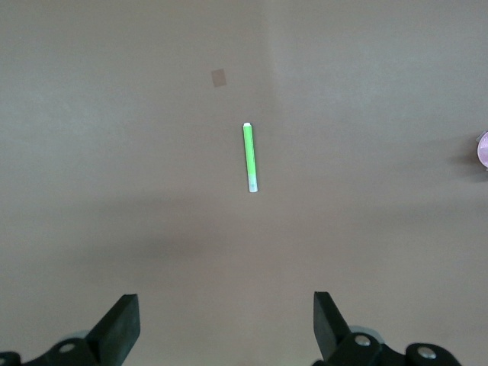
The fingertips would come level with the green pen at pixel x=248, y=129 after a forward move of four hundred five millimetres.
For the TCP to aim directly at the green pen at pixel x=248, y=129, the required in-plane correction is thirteen millimetres to the right and one hundred thirty-four millimetres up.
